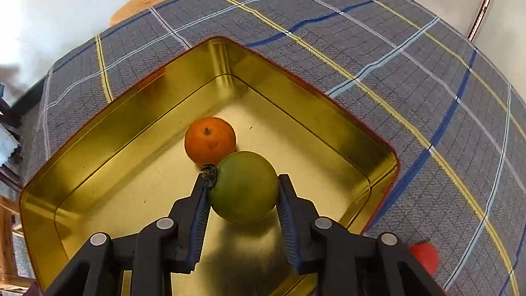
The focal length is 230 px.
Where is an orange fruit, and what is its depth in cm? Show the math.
Pixel: (209, 140)
Endpoints: (184, 143), (235, 139)
Span in pixels = sqrt((235 - 184)^2 + (143 - 139)^2) = 51 px
Physical span: about 3.6 cm
Depth = focal length * physical span / span in pixels = 230 * 3.6 / 51 = 16.2 cm
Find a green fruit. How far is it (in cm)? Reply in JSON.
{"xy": [244, 193], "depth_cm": 10.1}
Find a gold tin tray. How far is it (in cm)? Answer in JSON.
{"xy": [119, 175], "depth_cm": 17.3}
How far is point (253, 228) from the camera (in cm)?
14.3
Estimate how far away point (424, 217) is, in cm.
12.5
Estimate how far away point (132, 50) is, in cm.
27.5
